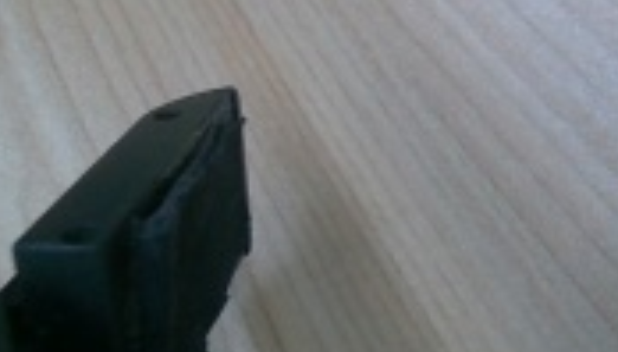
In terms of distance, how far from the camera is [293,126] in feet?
0.392

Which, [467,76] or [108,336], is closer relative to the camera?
[108,336]

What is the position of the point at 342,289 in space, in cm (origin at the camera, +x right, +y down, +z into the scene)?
(0.5, 1.5, 11.0)

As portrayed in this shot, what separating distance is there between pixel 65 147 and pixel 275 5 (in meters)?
0.039

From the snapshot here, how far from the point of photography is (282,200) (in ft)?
0.380

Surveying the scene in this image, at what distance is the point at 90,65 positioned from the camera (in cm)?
13.0

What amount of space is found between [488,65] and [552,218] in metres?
0.026

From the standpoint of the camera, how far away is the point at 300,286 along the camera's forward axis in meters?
0.111

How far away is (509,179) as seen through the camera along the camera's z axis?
0.360ft

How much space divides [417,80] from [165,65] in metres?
0.040

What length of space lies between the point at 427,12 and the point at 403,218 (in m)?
0.034

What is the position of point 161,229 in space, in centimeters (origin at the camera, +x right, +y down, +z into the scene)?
(-1.2, 0.4, 7.2)

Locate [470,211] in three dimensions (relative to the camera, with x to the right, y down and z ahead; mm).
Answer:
(23, 5, 109)

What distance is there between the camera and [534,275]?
0.104 metres

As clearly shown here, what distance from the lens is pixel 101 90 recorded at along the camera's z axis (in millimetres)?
128

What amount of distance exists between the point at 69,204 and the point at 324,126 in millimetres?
52

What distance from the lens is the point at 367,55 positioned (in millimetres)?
121

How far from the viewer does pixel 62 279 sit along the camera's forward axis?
0.220ft

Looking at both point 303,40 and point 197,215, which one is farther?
point 303,40
